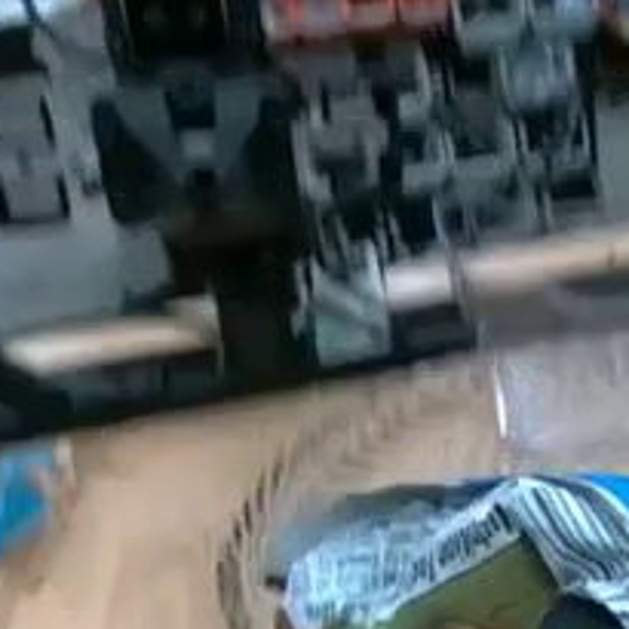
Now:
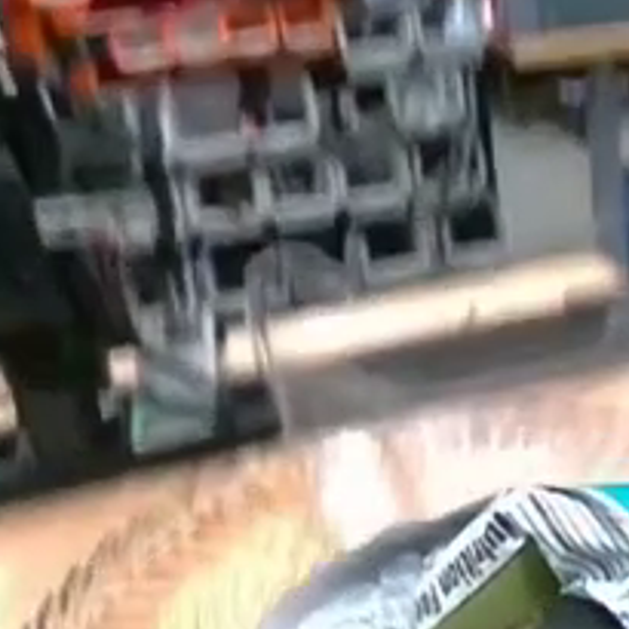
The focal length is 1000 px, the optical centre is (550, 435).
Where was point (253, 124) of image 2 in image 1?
[368, 94]
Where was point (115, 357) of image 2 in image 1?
[301, 281]
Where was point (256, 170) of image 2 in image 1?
[367, 138]
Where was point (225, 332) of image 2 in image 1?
[382, 267]
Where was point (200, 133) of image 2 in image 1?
[320, 100]
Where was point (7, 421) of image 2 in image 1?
[204, 338]
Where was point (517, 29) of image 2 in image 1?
[625, 3]
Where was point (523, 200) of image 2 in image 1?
[620, 176]
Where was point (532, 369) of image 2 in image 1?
out of view
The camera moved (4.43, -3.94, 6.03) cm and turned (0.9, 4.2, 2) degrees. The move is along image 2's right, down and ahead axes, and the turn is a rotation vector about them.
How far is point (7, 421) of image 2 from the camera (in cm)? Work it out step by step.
Match in image 1: (204, 338)
Lens distortion: small
With the camera's turn undone = (204, 338) rotated by (-0.9, -4.2, -2) degrees = (117, 365)
Disparity in x = 117 - 7 = 110 px
Pixels from centre = 117 - 550 = -433 px
Depth = (focal length * move right - pixels from centre * move ahead) / disparity = (1000 * 4.43 - (-433) * 6.03) / 110 = (4430 - (-2610.99)) / 110 = 7040.99 / 110 = 64.0 cm
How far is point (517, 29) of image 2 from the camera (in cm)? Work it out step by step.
Match in image 1: (625, 3)
Lens distortion: small
With the camera's turn undone = (625, 3) rotated by (-0.9, -4.2, -2) degrees = (537, 21)
Disparity in x = 537 - 517 = 20 px
Pixels from centre = 537 - 550 = -13 px
Depth = (focal length * move right - pixels from centre * move ahead) / disparity = (1000 * 4.43 - (-13) * 6.03) / 20 = (4430 - (-78.39)) / 20 = 4508.39 / 20 = 225.4 cm
